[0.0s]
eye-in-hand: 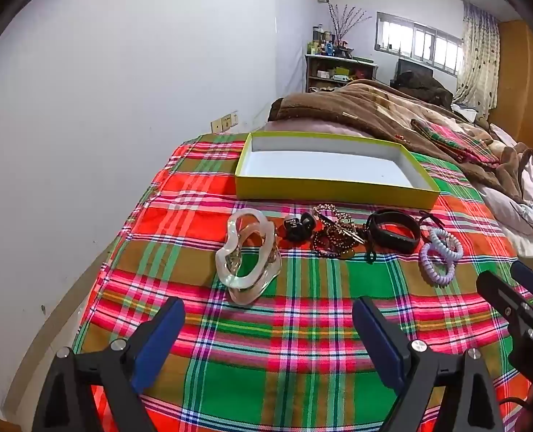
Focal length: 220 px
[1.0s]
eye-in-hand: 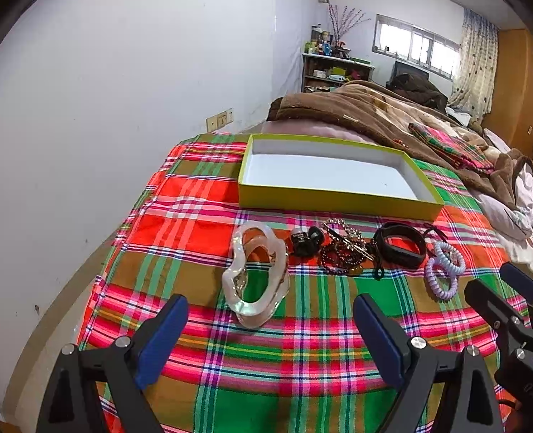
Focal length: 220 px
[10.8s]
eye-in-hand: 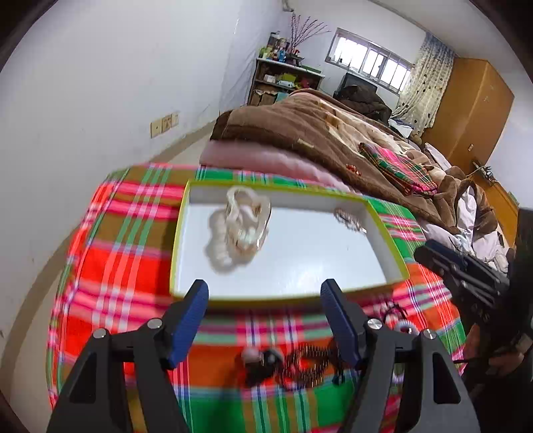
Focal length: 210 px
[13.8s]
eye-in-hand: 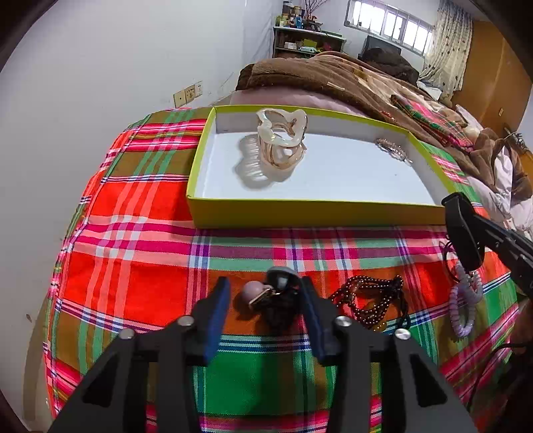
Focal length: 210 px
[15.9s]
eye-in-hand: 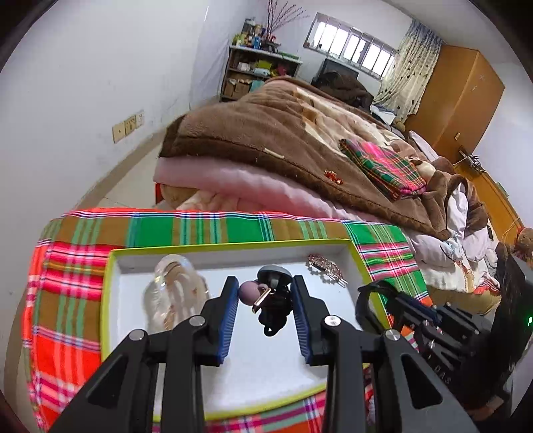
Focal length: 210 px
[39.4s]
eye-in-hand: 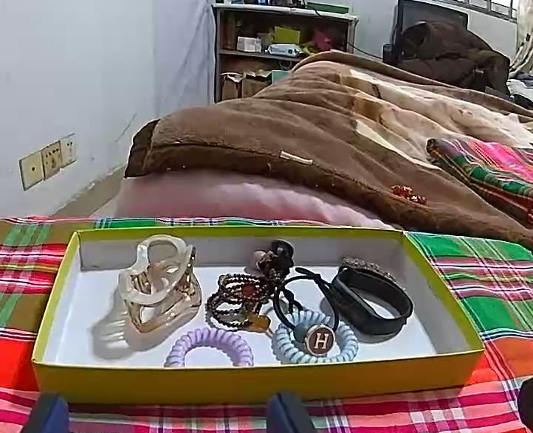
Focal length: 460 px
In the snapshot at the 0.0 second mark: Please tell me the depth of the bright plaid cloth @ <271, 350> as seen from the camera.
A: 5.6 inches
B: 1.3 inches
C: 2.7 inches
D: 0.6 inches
A
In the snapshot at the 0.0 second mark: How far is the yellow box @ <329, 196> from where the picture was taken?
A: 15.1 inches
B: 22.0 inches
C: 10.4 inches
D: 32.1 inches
C
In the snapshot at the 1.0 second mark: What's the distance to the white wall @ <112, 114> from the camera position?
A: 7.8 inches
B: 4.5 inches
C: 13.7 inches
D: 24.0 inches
D
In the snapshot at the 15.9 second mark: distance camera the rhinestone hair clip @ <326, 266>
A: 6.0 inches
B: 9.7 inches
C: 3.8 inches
B
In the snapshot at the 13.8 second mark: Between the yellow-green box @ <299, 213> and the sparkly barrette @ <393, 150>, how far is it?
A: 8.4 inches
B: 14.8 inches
A
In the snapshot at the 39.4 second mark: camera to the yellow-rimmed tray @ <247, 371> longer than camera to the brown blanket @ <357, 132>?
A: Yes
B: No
B
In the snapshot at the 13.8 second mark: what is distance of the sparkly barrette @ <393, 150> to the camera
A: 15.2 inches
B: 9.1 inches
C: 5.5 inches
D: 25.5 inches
B
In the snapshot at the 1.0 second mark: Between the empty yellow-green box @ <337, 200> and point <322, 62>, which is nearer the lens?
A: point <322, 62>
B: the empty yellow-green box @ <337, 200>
B
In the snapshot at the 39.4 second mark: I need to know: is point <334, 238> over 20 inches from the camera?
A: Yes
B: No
B
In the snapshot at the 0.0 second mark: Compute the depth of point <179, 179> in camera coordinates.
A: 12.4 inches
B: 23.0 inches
A
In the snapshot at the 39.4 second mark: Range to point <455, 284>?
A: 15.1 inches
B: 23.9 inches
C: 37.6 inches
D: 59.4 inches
A
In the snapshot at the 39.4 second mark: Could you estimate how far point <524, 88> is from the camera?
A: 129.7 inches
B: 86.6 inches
B
